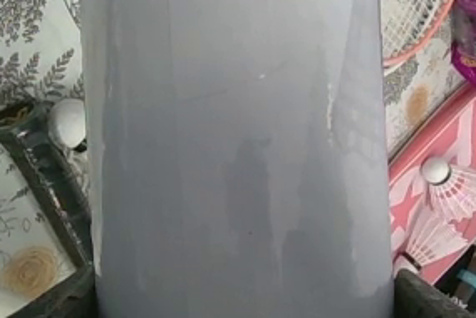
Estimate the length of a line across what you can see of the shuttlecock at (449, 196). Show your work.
Real size ≈ 5.3 cm
Endpoints: (443, 214), (460, 167)
Apparent size = √((460 - 443)² + (214 - 167)²) = 50 px
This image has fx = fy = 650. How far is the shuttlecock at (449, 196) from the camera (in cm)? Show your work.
Depth = focal length × real size / apparent size = 650 × 5.3 / 50 = 68.9 cm
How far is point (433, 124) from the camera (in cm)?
68.1
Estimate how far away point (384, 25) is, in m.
0.584
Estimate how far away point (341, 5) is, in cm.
11.6
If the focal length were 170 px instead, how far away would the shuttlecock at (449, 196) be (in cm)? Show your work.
Depth = focal length × real size / apparent size = 170 × 5.3 / 50 = 18.0 cm
